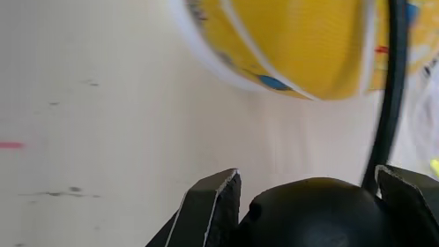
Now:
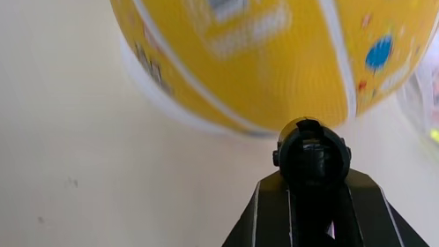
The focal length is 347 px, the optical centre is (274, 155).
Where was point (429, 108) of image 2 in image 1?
[436, 137]
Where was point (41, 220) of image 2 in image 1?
[54, 105]
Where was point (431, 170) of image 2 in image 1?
hidden
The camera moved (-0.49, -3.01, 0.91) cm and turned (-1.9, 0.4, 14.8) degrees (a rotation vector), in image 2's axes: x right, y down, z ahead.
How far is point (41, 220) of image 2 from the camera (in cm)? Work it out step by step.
In image 1: (54, 105)
Lens distortion: small
Corrected for the turn = (54, 105) rotated by (1.9, -0.4, -14.8) degrees = (43, 152)
Parallax in y = 152 - 220 = -68 px
Pixels from centre = 152 - 155 = -3 px
Depth = (focal length * move down - pixels from centre * move ahead) / parallax = (347 * (-3.01) - (-3) * 0.91) / (-68) = (-1044.47 - (-2.73)) / (-68) = -1041.74 / (-68) = 15.3 cm
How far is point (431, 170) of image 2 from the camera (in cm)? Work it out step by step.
In image 1: hidden, so can't triangulate
Depth ≈ 41.3 cm
